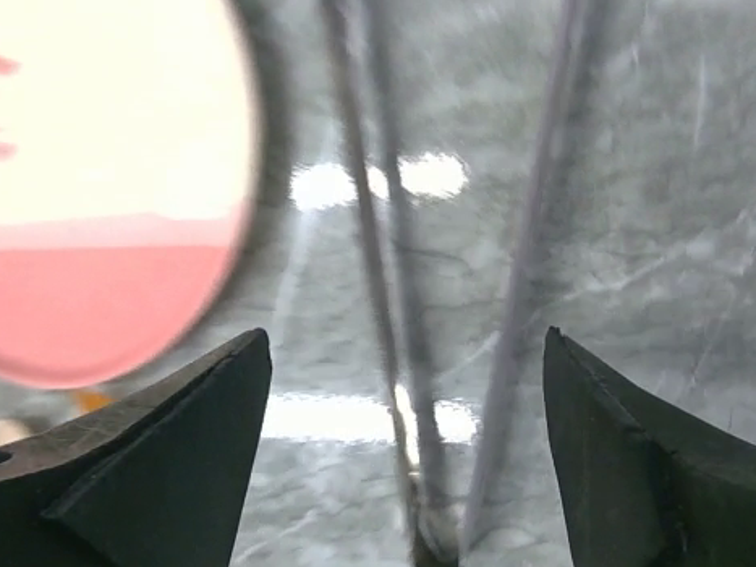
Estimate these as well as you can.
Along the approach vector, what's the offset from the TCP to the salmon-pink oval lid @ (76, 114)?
13.4 cm
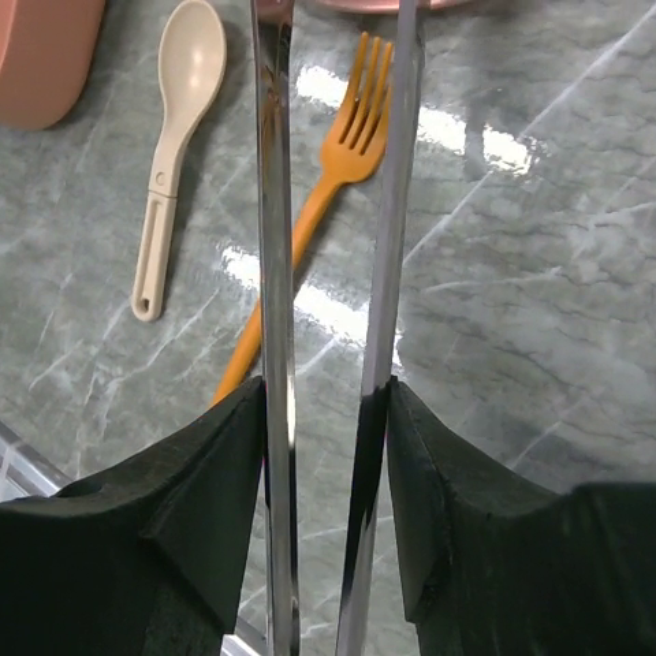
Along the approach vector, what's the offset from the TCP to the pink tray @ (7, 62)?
13.2 cm
